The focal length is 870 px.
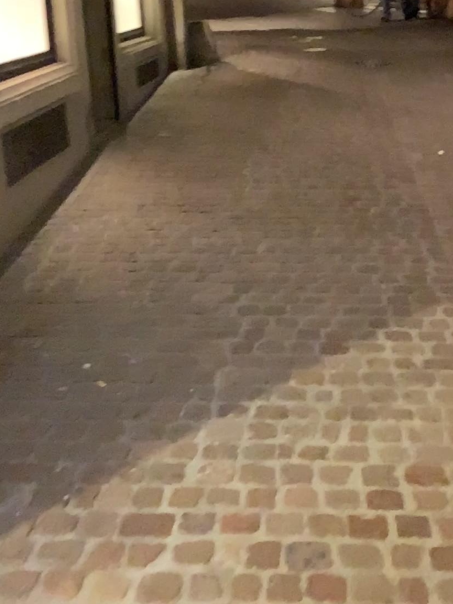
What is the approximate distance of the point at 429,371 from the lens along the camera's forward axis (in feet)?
9.22

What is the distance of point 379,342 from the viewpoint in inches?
119

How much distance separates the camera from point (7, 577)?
1998mm

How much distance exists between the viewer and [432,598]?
1.86 meters

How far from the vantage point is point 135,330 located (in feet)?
10.4

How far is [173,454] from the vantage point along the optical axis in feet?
7.98

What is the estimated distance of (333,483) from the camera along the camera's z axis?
2.28 m

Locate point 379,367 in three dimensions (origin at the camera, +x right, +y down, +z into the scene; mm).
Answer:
(505, 216, 2851)

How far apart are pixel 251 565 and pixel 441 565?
1.42 ft

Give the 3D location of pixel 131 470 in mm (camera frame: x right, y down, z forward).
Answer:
(-255, 456, 2370)

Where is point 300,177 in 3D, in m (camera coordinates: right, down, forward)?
(0.43, -0.71, 4.96)

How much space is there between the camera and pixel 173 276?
11.9 ft

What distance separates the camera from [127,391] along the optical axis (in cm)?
276
